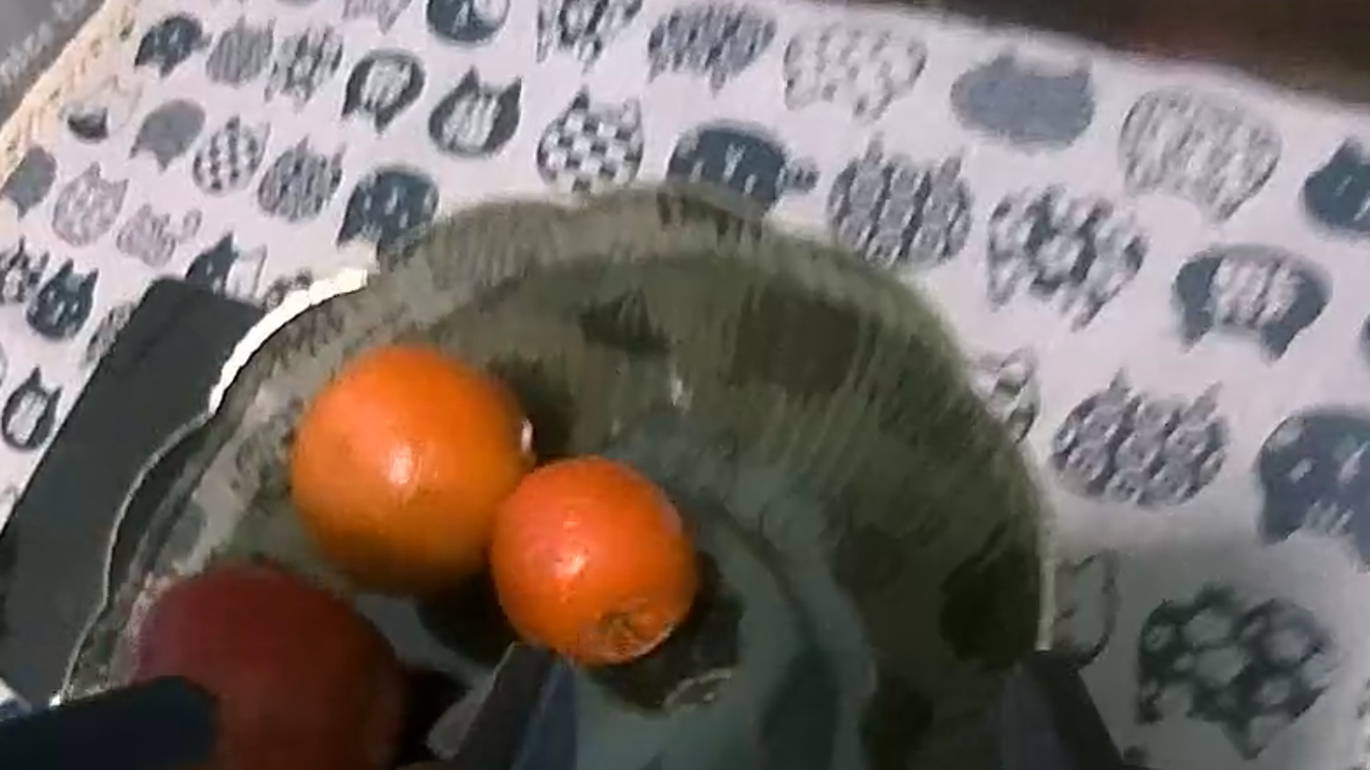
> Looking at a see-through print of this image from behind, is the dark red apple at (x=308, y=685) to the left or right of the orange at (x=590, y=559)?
right
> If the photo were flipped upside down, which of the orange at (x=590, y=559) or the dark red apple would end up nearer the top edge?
the dark red apple
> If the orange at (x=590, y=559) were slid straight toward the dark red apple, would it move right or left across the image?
left
